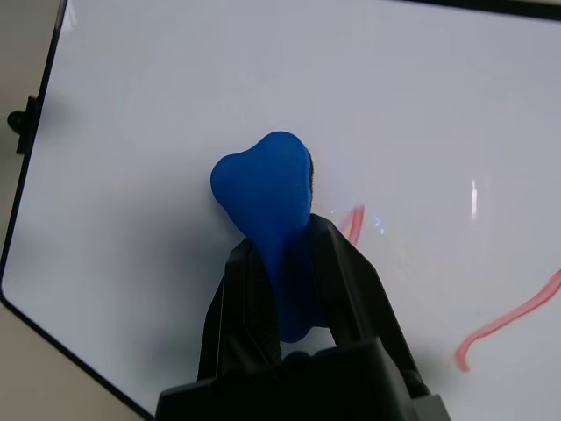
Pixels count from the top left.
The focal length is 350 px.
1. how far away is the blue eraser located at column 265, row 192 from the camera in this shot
4.8 inches
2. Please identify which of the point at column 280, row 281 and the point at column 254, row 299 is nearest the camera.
The point at column 254, row 299
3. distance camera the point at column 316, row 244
4.1 inches
